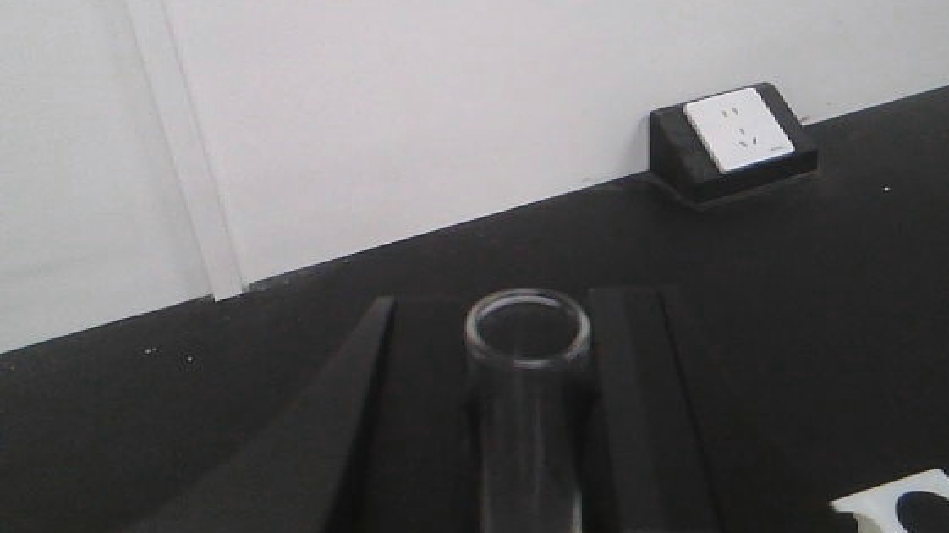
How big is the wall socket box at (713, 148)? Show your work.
Physical size ≈ 15.6 cm
Edge pixels: (650, 166), (799, 124)
Size in pixels = √((799 − 650)² + (166 − 124)²) = 155 px
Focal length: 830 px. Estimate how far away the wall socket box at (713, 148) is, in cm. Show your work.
Distance from the camera = focal length × physical size ÷ size in pixels = 830 × 15.6 ÷ 155 = 83.5 cm
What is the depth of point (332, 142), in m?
0.728
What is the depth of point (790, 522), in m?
0.073
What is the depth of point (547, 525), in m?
0.103
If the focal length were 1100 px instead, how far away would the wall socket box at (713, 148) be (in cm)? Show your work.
Distance from the camera = focal length × physical size ÷ size in pixels = 1100 × 15.6 ÷ 155 = 110.7 cm
